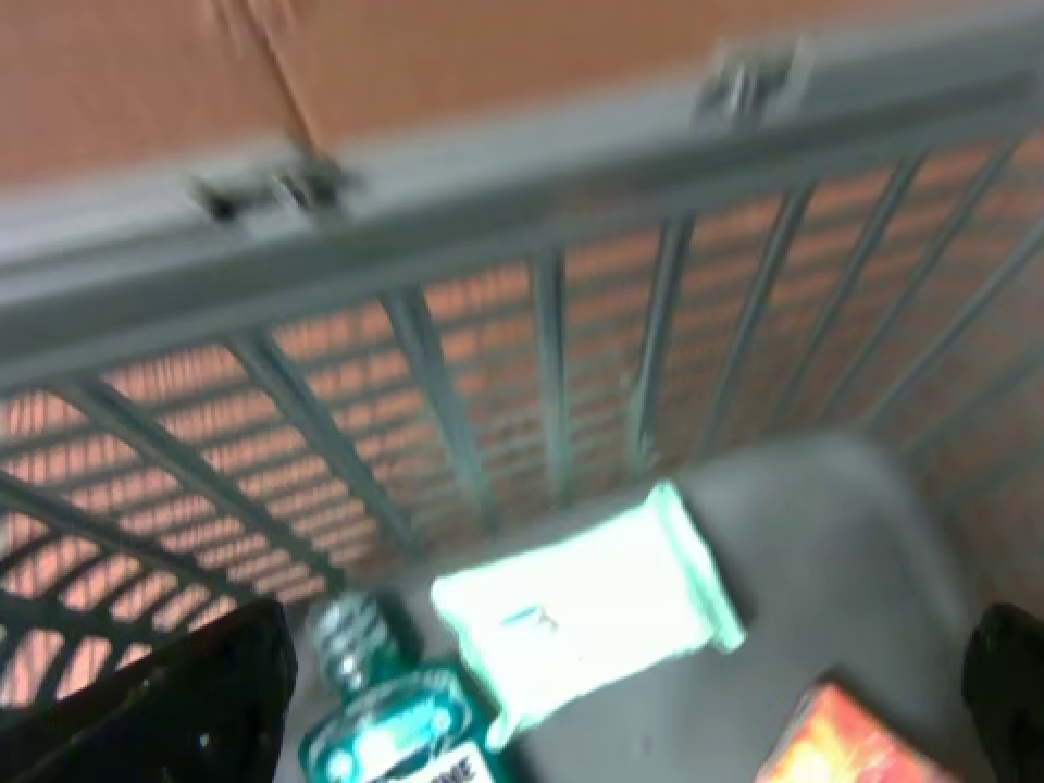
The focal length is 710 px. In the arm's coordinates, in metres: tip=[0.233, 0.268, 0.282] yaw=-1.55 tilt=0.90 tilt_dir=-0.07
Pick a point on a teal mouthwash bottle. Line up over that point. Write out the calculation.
Teal mouthwash bottle: at (405, 731)
Going straight down, the gripper lands at: (560, 696)
Offset right in the image ~ -0.062 m
Offset up in the image ~ -0.015 m
Image right, in the arm's axes = (cos(yaw), sin(yaw)) = (cos(-1.55), sin(-1.55)) = (0.021, -1.000)
Image up, in the arm's axes = (-sin(yaw), cos(yaw)) = (1.000, 0.021)
Move = offset right * image right + offset up * image up = -0.062 * (0.021, -1.000) + (-0.015) * (1.000, 0.021) = (-0.016, 0.062) m
Goal = tip + move = (0.233, 0.268) + (-0.016, 0.062) = (0.217, 0.330) m
Distance to move = sqrt((-0.016)**2 + 0.062**2) = 0.064 m
Lined up already (within 0.02 m)? 0.064 >= 0.02, so no
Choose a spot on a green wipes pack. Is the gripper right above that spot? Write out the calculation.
Green wipes pack: at (607, 601)
Going straight down, the gripper lands at: (560, 696)
Offset right in the image ~ 0.019 m
Offset up in the image ~ 0.039 m
Image right, in the arm's axes = (cos(yaw), sin(yaw)) = (cos(-1.55), sin(-1.55)) = (0.021, -1.000)
Image up, in the arm's axes = (-sin(yaw), cos(yaw)) = (1.000, 0.021)
Move = offset right * image right + offset up * image up = 0.019 * (0.021, -1.000) + 0.039 * (1.000, 0.021) = (0.039, -0.018) m
Goal = tip + move = (0.233, 0.268) + (0.039, -0.018) = (0.272, 0.250) m
Distance to move = sqrt(0.039**2 + (-0.018)**2) = 0.043 m
Lined up (within 0.02 m)? 0.043 >= 0.02, so no
